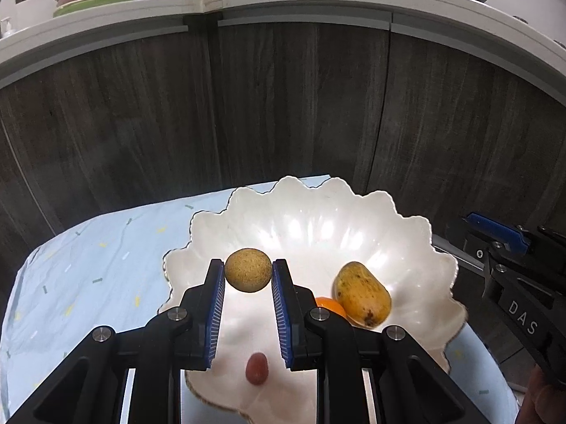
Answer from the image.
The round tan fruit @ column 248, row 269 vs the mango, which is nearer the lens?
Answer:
The round tan fruit.
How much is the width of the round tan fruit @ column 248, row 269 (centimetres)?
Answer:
Approximately 2.1 cm.
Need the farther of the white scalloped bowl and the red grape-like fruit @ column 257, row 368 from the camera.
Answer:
The white scalloped bowl.
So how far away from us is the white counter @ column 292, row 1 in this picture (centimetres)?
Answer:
Approximately 30.5 cm.
